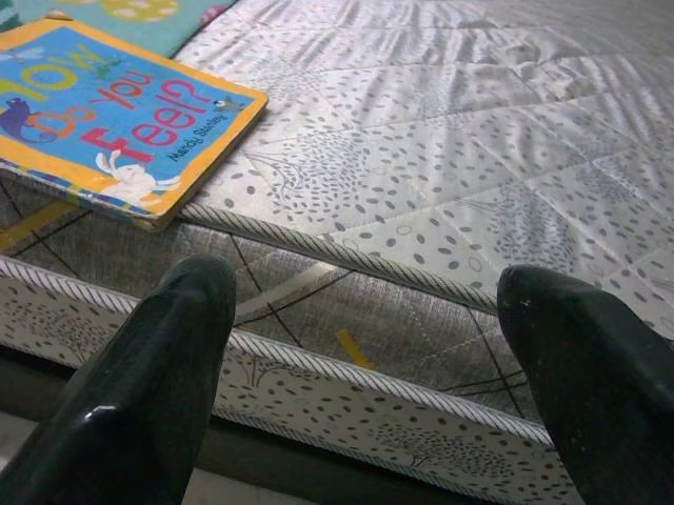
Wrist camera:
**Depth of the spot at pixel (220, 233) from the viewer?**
Looks like 246 mm.

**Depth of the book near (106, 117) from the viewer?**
Looks like 270 mm.

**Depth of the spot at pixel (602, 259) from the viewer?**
Looks like 295 mm.

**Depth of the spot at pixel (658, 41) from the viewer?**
Looks like 757 mm.

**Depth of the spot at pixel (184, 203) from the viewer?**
Looks like 246 mm.

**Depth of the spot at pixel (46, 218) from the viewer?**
Looks like 242 mm.

